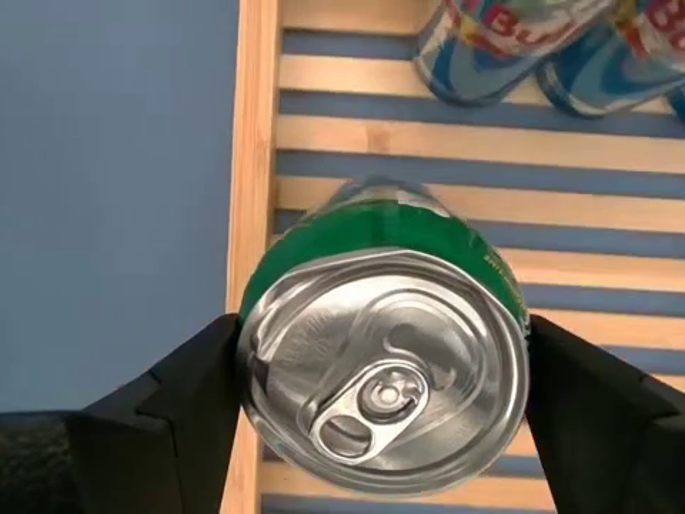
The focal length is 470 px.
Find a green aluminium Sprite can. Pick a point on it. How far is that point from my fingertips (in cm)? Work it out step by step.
Where the fingertips would meet: at (382, 338), depth ≈ 10.9 cm
Green aluminium Sprite can: at (384, 363), depth ≈ 8.9 cm
Ahead = object depth - fingertip depth = 8.9 - 10.9 = -2.0 cm
Right of the fingertips ≈ -0.1 cm
Down from the fingertips ≈ 0.1 cm
Distance = √(ahead² + right² + down²) = √((-2.0)² + (-0.1)² + 0.1²) = 2.0 cm
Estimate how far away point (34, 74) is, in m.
0.21
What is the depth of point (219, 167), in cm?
21.5
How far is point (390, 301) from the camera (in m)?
0.09
